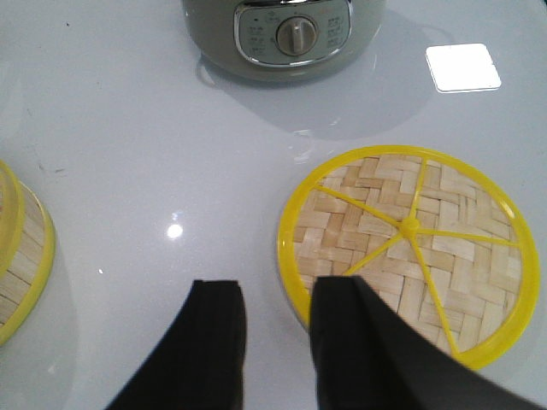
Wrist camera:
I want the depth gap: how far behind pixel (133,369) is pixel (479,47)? approx. 7.4 inches
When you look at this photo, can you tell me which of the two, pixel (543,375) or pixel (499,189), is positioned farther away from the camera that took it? pixel (499,189)
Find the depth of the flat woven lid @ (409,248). approx. 13.7 inches
